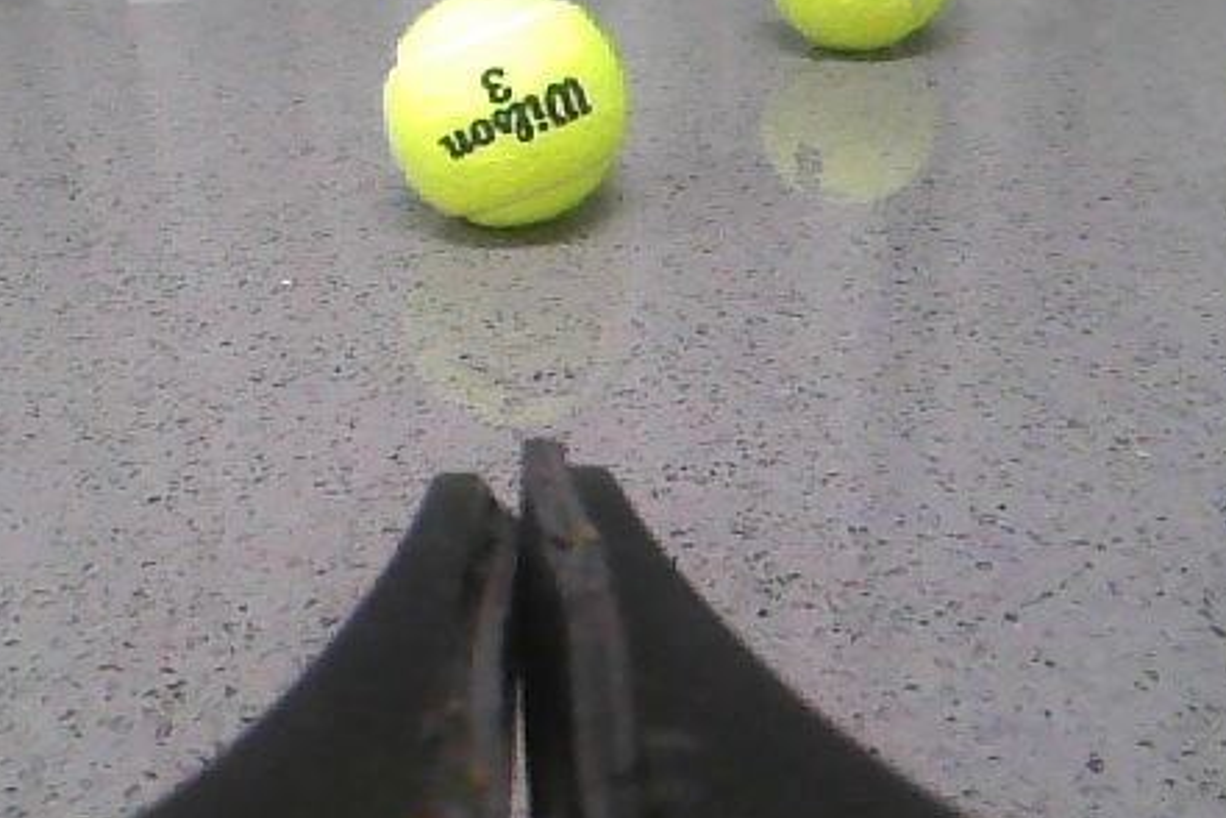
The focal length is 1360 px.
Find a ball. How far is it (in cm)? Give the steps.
Location: (501, 95)
Edges: (385, 105), (624, 105)
Size in the image = 624 - 385 = 239 px
Physical size: about 6.6 cm
Distance from the camera = focal length * physical size / size in the image = 1360 * 6.6 / 239 = 37.6 cm
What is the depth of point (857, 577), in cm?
24.3
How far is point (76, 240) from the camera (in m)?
0.398
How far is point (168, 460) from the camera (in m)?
0.288
